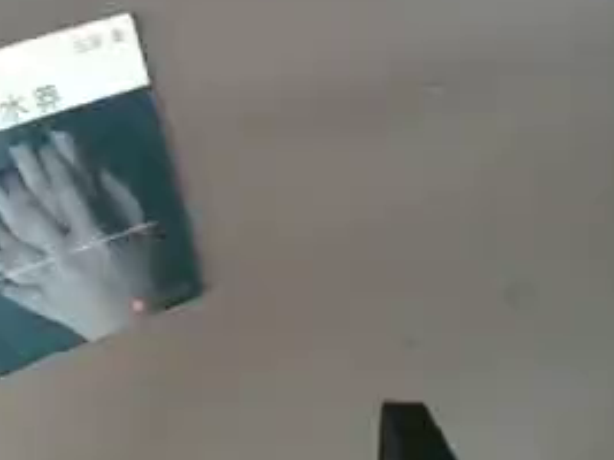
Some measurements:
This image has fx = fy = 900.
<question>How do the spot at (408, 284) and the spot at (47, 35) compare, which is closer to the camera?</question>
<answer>the spot at (47, 35)</answer>
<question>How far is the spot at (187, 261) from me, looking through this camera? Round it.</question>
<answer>Looks like 63 cm.</answer>
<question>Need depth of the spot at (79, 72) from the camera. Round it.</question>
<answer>The depth is 56 cm.</answer>
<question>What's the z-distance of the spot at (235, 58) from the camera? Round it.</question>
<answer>The camera is 61 cm from the spot at (235, 58).</answer>
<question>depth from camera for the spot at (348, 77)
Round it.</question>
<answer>Roughly 63 cm.</answer>
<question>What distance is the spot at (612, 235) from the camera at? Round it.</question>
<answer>About 73 cm.</answer>
